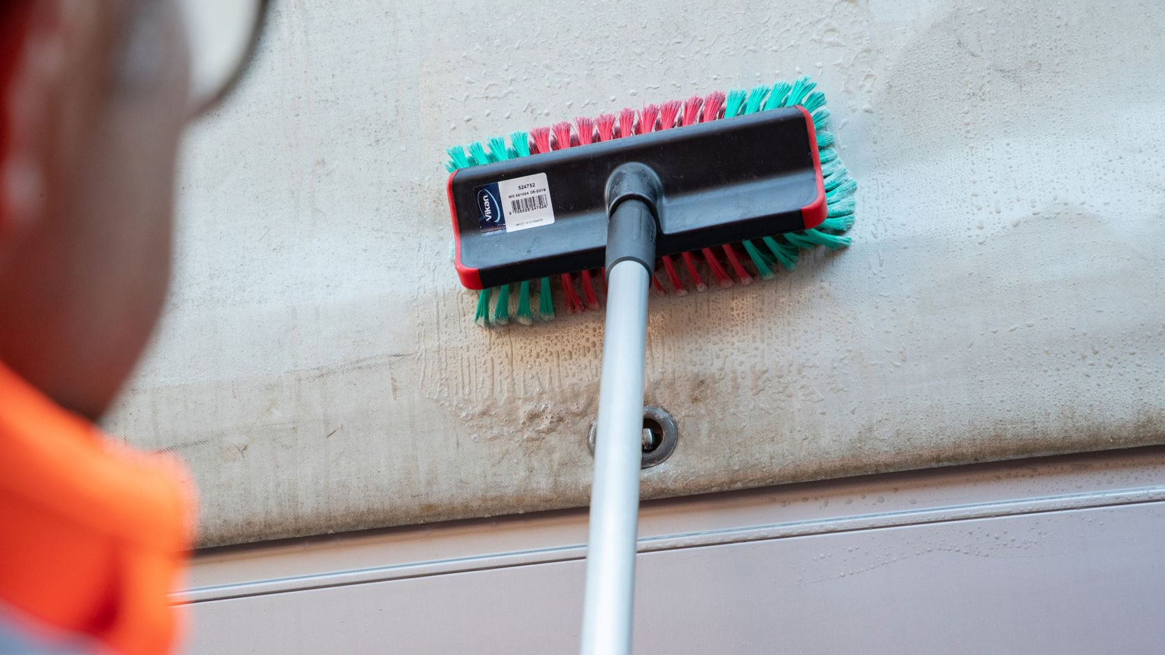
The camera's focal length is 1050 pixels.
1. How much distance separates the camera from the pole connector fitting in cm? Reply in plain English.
Depth: 70.4 centimeters.
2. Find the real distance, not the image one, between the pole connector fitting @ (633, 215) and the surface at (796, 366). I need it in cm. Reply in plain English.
That's roughly 15.6 centimeters.
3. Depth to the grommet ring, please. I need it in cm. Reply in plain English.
74.1 centimeters or so.
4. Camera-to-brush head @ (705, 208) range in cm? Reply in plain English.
I'd estimate 72.8 centimeters.
